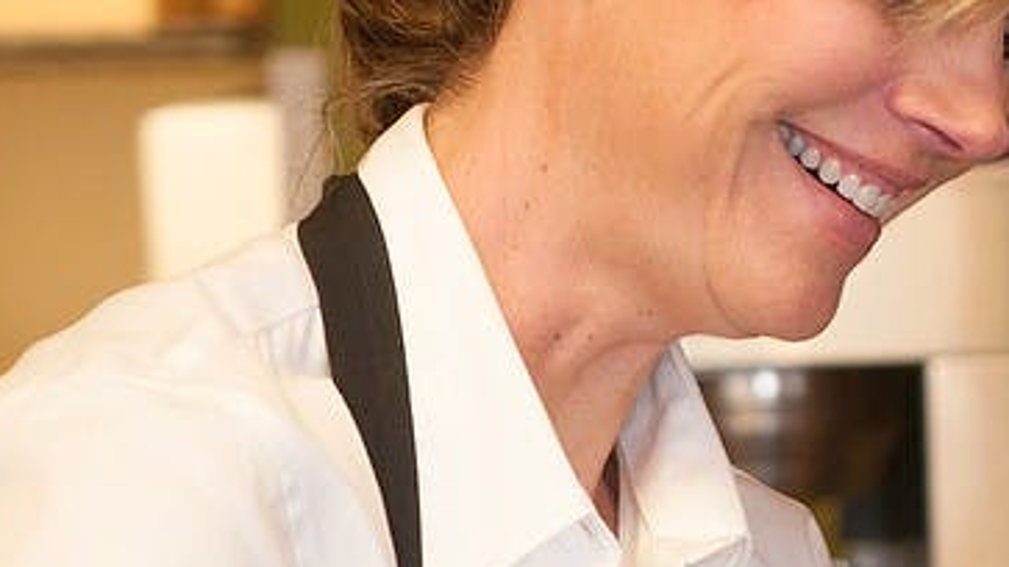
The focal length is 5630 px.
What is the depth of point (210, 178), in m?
4.386
